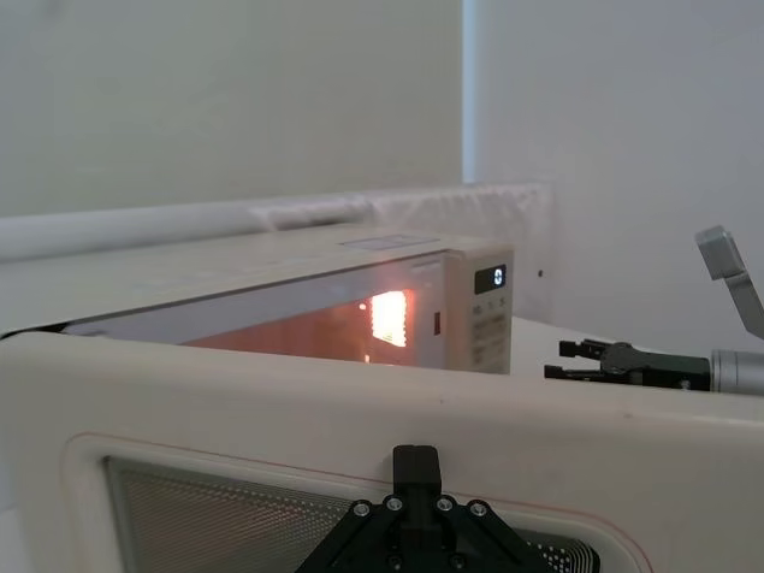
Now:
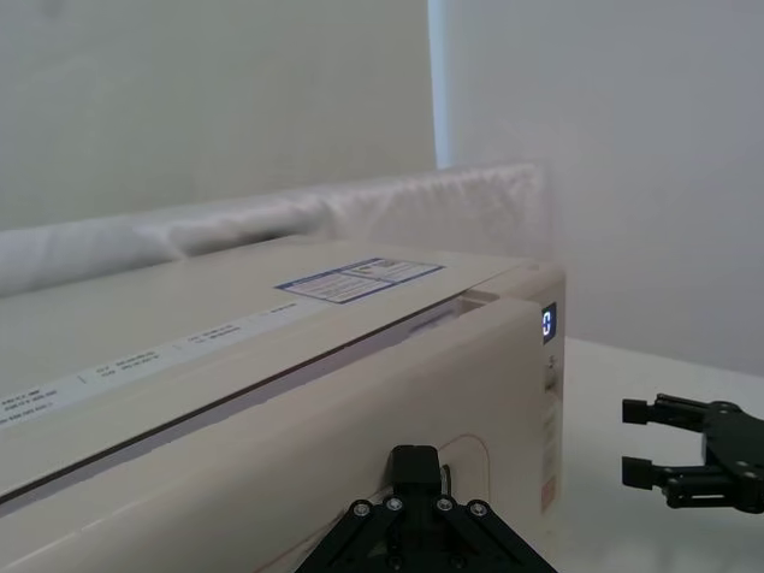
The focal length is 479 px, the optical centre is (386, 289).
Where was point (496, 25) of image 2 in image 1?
[517, 71]
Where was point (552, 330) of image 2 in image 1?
[503, 282]
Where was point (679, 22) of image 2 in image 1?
[660, 77]
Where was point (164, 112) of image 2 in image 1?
[263, 133]
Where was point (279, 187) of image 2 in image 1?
[337, 190]
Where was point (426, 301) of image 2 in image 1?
[422, 251]
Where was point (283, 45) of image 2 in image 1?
[347, 86]
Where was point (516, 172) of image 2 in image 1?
[526, 190]
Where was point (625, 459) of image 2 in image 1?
[545, 366]
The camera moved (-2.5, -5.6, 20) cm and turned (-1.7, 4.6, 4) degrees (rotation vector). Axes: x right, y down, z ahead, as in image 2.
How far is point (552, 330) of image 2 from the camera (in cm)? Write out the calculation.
Match in image 1: (503, 282)
Lens distortion: small
Without the rotation = (503, 282) rotated by (1.7, -4.6, -4) degrees = (462, 261)
Parallax in x = 462 - 552 = -90 px
Pixels from centre = 462 - 386 = 76 px
Depth = (focal length * move right - pixels from centre * move ahead) / parallax = (479 * (-2.5) - 76 * 20) / (-90) = (-1197.5 - 1520) / (-90) = -2717.5 / (-90) = 30.2 cm
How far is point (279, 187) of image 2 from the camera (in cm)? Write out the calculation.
Match in image 1: (337, 190)
Lens distortion: small
Without the rotation = (337, 190) rotated by (1.7, -4.6, -4) degrees = (290, 179)
Parallax in x = 290 - 279 = 11 px
Pixels from centre = 290 - 386 = -96 px
Depth = (focal length * move right - pixels from centre * move ahead) / parallax = (479 * (-2.5) - (-96) * 20) / 11 = (-1197.5 - (-1920)) / 11 = 722.5 / 11 = 65.7 cm
